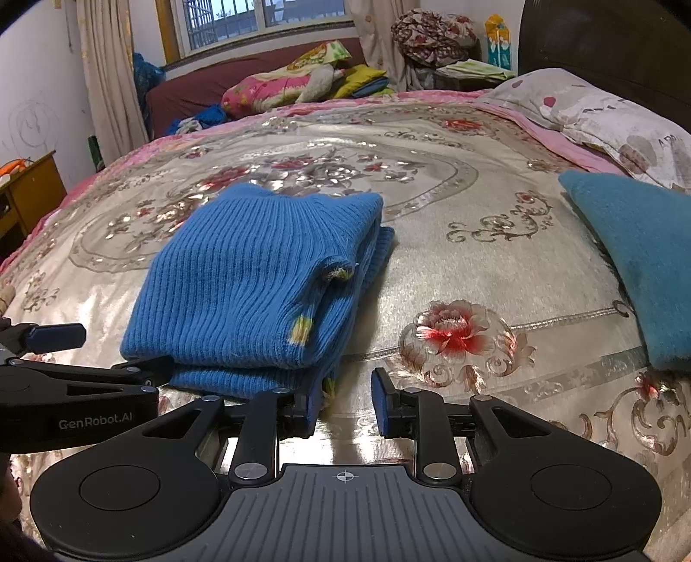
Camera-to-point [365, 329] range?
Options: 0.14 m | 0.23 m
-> 0.23 m
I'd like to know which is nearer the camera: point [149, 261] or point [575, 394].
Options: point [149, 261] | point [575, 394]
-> point [575, 394]
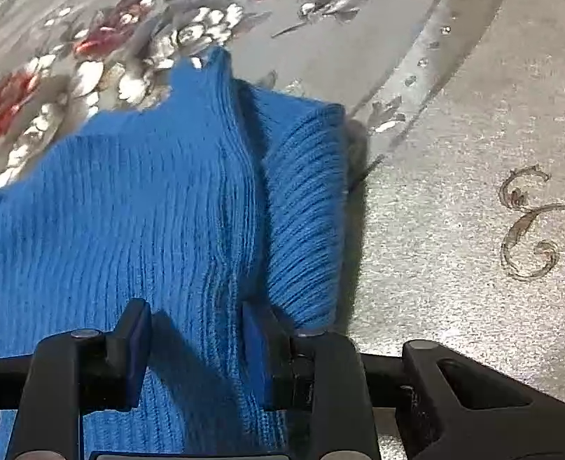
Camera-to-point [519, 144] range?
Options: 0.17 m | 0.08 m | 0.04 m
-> 0.17 m
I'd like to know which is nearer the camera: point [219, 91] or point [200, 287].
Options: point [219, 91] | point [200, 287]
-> point [200, 287]
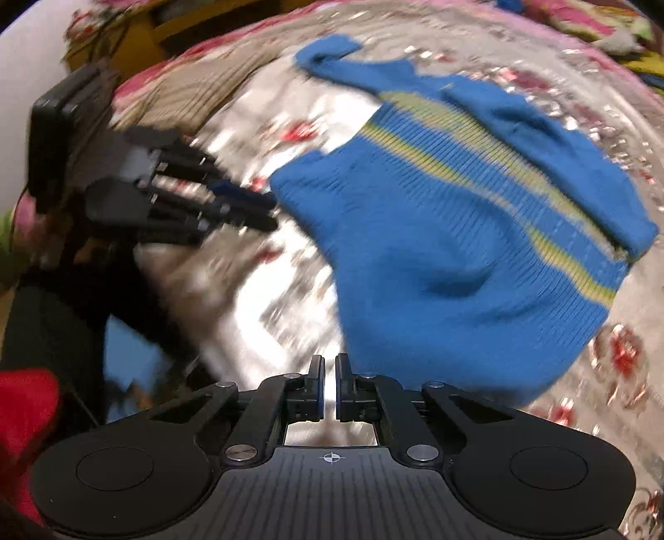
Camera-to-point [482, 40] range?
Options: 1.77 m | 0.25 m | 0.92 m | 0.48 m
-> 0.48 m
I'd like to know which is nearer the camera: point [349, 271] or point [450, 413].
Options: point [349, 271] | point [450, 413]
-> point [450, 413]
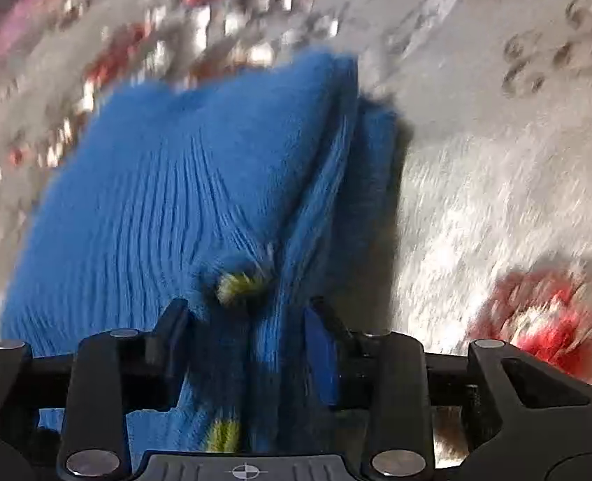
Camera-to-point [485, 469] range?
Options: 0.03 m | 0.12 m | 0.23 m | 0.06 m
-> 0.06 m
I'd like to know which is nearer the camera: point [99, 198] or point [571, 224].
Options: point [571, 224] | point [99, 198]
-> point [571, 224]
